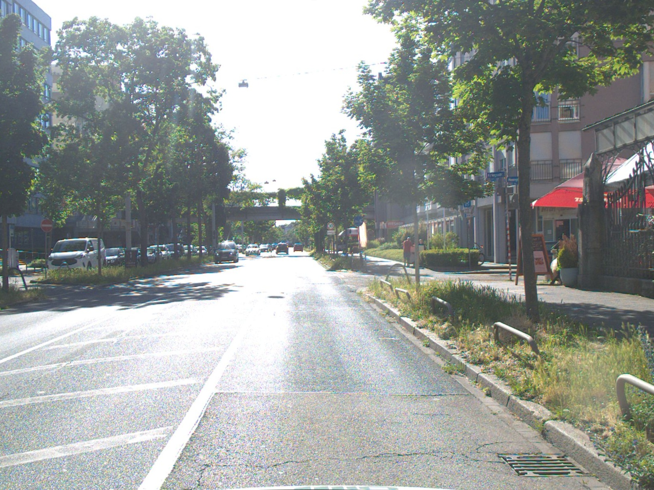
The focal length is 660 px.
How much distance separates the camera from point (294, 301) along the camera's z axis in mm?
17328

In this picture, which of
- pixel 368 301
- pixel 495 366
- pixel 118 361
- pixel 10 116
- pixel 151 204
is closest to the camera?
pixel 495 366

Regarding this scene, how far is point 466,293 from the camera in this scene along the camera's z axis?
12.3 metres

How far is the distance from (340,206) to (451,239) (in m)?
8.32

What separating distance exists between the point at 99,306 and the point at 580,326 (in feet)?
42.2

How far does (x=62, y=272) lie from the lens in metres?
30.1

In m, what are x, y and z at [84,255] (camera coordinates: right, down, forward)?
(-12.30, 0.52, 33.21)

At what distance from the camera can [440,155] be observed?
16769 mm

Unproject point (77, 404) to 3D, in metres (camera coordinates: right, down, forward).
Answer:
(-2.41, 1.47, 6.34)

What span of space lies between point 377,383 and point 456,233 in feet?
129

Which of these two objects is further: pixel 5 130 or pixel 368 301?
pixel 5 130

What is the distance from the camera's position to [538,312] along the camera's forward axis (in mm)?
9001

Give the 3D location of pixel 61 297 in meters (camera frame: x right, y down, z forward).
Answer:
(-8.91, 1.69, 21.96)

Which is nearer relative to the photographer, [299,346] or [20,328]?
[299,346]

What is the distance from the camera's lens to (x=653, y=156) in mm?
13307

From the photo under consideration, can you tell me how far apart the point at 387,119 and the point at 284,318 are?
191 inches

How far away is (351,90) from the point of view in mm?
16954

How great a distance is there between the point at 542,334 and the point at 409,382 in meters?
1.91

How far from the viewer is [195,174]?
49.4m

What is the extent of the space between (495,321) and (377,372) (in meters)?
2.31

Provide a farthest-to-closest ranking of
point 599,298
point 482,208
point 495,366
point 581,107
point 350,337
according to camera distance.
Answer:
point 482,208, point 581,107, point 599,298, point 350,337, point 495,366

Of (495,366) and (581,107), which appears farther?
(581,107)

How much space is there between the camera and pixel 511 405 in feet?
21.5
